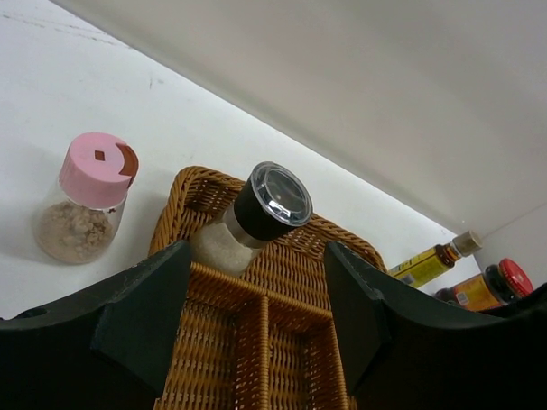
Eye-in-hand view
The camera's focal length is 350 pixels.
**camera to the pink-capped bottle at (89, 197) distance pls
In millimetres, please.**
243 mm.

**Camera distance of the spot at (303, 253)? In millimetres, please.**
457 mm.

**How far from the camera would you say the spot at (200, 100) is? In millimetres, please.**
547 mm.

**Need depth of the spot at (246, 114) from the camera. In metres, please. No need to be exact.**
0.60 m.

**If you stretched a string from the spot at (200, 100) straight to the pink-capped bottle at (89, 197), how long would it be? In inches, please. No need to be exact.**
13 in.

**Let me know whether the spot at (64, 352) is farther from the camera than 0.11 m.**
No.

